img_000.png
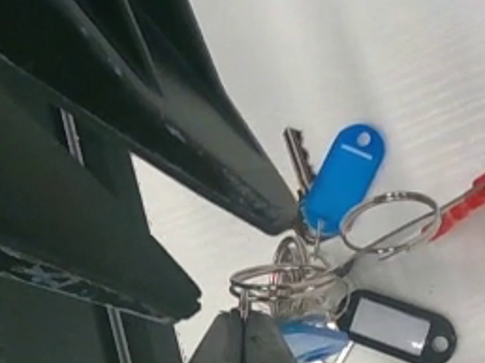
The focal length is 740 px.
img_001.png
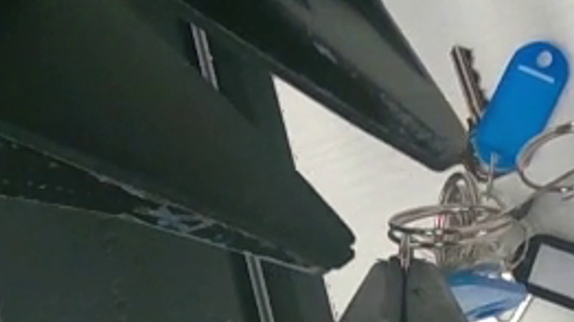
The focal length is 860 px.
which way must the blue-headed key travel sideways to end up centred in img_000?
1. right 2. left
2.
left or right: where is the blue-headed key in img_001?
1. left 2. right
2.
